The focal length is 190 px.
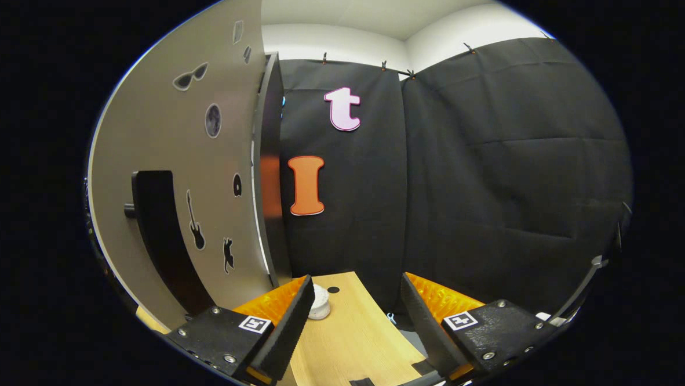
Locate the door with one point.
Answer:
(179,171)

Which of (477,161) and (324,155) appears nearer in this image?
(477,161)

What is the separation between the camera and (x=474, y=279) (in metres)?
0.554

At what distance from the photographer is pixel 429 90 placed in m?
0.775

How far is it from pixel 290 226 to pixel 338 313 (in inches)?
19.02

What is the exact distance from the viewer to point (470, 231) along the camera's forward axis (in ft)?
2.024

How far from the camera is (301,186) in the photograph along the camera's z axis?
82.0 centimetres

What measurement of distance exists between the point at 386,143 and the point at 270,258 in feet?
2.607

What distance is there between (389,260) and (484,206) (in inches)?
24.57

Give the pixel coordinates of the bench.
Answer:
[354,339]

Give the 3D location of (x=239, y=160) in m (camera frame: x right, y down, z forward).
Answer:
(-0.179, -0.063, 0.282)

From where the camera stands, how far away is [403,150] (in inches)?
36.31

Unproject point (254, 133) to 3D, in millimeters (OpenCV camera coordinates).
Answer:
(-180, -136, 328)

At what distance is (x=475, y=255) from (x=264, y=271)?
29.76 inches

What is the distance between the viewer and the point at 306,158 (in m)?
0.807

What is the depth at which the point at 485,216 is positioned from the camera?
55.1cm

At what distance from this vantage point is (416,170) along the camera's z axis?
93.6 cm

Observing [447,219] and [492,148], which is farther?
[447,219]

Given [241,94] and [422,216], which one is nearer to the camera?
[241,94]
